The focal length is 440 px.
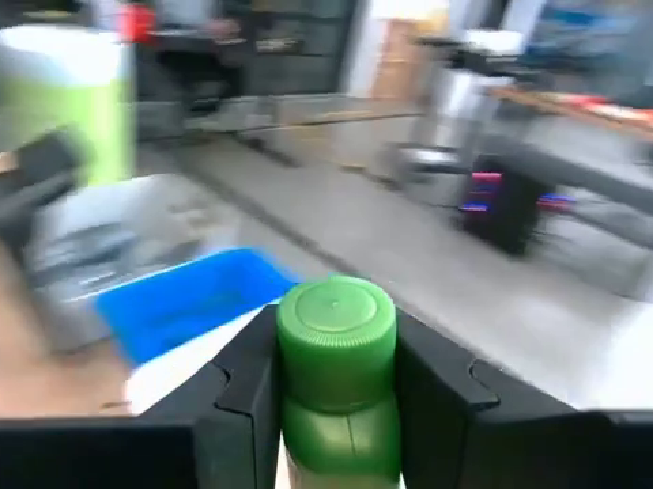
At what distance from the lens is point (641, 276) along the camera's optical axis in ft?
8.53

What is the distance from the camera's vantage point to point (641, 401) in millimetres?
1811

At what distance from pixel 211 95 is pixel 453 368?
3.16 metres

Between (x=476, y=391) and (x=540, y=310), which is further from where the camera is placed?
(x=540, y=310)

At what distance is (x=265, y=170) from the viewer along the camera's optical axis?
304.3 centimetres

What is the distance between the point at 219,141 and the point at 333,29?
213.4cm

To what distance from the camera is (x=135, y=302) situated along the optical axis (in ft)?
1.18

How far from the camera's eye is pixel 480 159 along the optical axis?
8.732 ft

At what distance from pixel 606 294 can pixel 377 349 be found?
288.2 centimetres

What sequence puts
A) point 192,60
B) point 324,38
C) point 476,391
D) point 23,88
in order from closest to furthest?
1. point 476,391
2. point 23,88
3. point 192,60
4. point 324,38

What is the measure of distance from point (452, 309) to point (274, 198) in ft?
4.01

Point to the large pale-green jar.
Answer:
[67, 110]

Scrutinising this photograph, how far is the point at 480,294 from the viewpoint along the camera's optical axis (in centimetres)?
225.1

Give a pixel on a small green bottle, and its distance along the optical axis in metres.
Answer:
(335, 367), 0.077 metres

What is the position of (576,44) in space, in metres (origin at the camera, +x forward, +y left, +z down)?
(3.058, -1.664, -1.345)

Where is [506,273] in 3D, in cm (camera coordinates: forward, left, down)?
(249.2, -98.2, 16.1)

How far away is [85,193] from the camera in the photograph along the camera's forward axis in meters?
0.42

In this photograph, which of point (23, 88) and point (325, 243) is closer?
point (23, 88)

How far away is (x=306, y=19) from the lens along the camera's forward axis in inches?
167.84

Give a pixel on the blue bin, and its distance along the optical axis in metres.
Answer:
[189, 302], 0.406 metres
